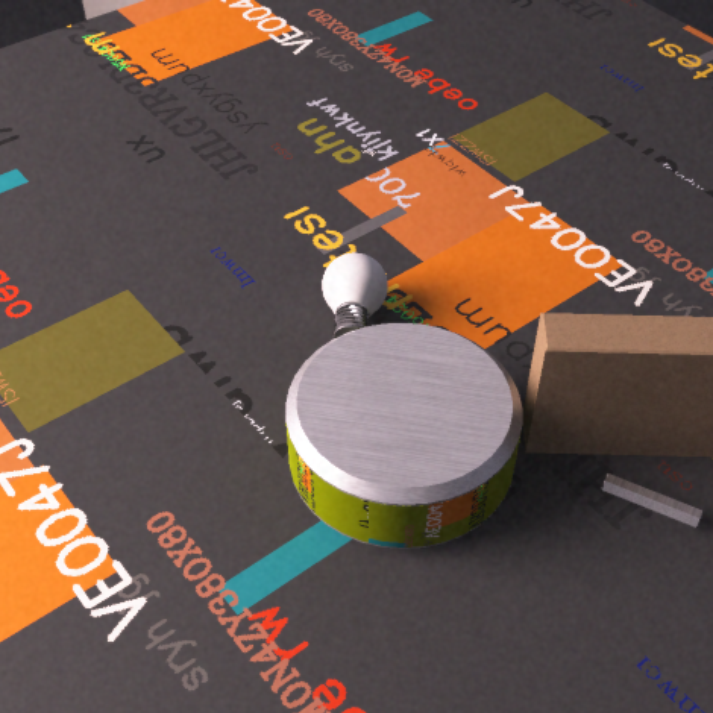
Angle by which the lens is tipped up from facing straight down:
43 deg
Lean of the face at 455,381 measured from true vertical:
90 deg
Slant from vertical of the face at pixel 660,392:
0 deg
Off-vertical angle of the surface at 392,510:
2 deg
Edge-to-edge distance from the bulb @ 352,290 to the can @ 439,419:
1.0 cm
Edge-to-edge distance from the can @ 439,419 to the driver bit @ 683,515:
3.3 cm
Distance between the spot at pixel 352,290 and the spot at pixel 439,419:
8.5 cm
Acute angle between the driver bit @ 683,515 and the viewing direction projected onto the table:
62 deg
